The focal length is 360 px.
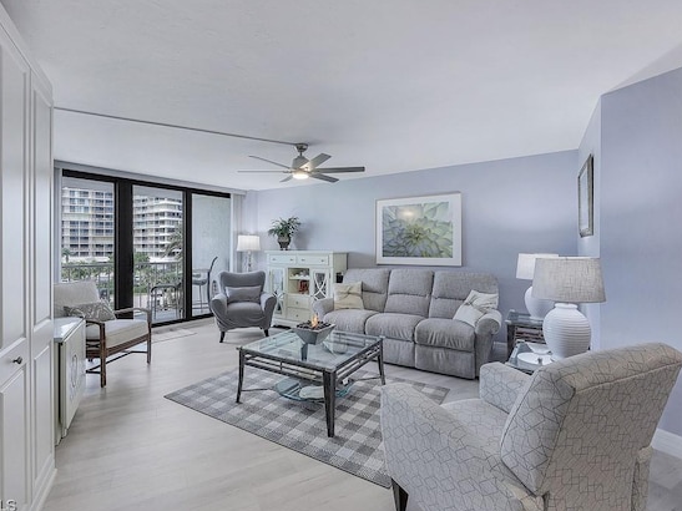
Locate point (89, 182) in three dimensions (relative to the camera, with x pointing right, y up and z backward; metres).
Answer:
(-3.30, 0.95, -4.54)

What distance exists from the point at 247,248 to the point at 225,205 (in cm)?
98

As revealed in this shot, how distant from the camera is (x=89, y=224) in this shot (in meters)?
4.58

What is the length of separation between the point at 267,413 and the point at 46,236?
1879mm

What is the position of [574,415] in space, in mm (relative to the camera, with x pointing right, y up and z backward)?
(683, -471, -1071)

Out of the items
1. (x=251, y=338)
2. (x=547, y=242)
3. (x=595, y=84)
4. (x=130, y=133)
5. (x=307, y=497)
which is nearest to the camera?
(x=307, y=497)

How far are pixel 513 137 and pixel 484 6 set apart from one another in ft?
7.08

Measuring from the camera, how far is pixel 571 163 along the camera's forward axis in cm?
388

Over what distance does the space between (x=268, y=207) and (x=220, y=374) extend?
3507 mm

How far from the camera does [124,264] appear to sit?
4.82m

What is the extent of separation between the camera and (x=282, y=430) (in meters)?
2.49

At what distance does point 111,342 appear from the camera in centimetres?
329

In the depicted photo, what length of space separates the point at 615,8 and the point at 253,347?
3.03m

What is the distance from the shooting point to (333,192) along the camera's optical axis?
5.62 metres

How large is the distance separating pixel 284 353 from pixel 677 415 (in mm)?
2608

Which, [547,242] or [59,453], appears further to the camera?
[547,242]

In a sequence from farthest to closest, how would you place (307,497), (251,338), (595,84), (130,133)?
1. (251,338)
2. (130,133)
3. (595,84)
4. (307,497)

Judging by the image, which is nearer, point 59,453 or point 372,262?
point 59,453

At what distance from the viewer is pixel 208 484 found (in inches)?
75.8

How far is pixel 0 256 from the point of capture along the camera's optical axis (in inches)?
51.0

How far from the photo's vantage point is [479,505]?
1.26 m

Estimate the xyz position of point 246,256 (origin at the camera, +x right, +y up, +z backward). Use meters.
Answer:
(-1.75, -0.01, -6.47)

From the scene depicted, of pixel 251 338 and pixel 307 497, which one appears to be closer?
pixel 307 497
